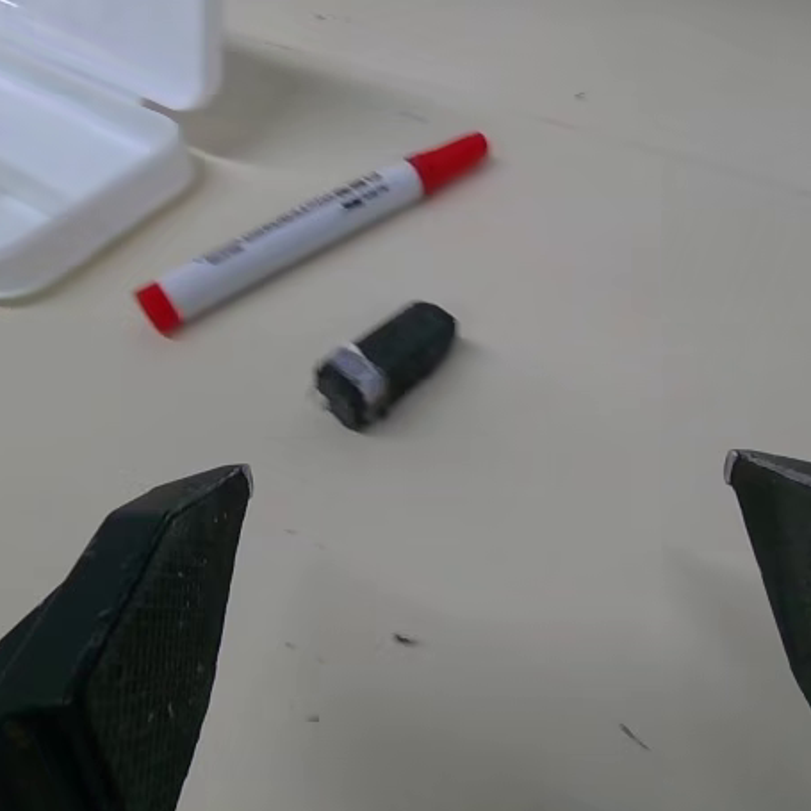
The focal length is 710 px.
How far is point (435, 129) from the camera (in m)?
0.267
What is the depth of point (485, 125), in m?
0.268
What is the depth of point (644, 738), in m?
0.101
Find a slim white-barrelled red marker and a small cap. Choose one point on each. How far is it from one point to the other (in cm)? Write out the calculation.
Slim white-barrelled red marker: pixel (225, 273), depth ≈ 20.4 cm
Small cap: pixel (157, 305), depth ≈ 19.6 cm
Gap across the image ≈ 2.0 cm
Depth gap = 20.4 - 19.6 = 0.8 cm
Distance = √(gap across the image² + depth gap²) = √(2.0² + 0.8²) = 2.2 cm
